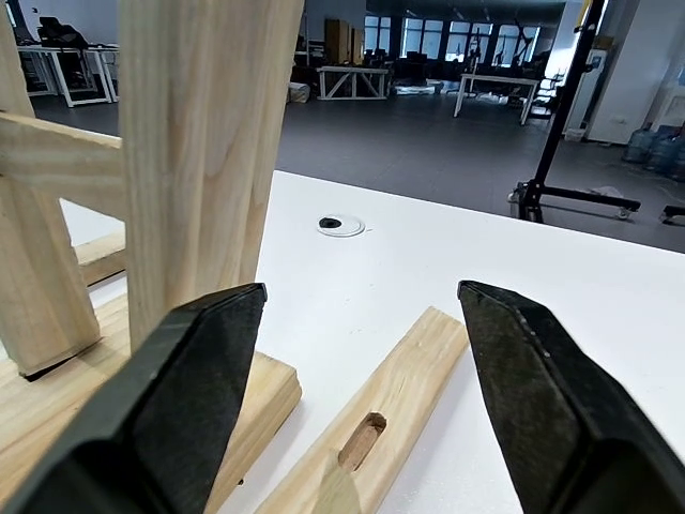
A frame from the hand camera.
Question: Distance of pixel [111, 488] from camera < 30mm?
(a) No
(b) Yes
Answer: a

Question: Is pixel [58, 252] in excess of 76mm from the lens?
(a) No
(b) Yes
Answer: b

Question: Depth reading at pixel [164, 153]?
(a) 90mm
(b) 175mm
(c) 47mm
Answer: a

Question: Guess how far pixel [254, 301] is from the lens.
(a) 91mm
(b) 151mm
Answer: a

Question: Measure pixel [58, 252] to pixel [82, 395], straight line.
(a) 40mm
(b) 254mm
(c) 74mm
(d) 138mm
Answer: c

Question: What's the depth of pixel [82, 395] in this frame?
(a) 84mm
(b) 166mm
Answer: b

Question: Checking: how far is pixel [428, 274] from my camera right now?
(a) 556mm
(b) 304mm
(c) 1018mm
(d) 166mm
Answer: b

